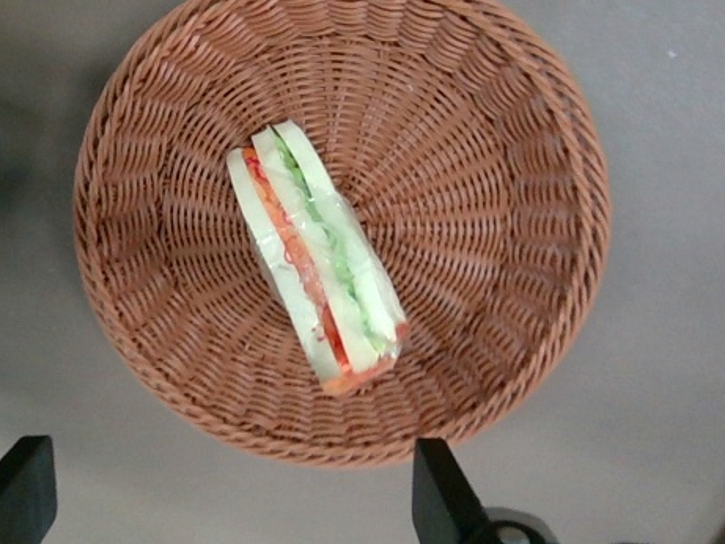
Q: Which side edge of the image does the sandwich fail to be nearer to than the basket weave, right or left?
A: Right.
Q: In a left-right mirrored copy of the photo, which side of the sandwich is the basket weave on, left or right?
A: Left.
